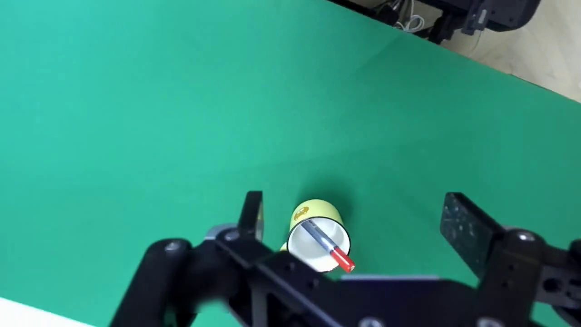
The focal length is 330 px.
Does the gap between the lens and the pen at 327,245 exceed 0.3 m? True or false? True.
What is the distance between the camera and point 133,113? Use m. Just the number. 0.530
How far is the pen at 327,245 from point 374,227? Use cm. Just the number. 11.7
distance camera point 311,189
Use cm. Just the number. 55.8
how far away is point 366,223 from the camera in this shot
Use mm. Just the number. 575
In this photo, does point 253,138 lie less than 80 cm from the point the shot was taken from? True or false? True.
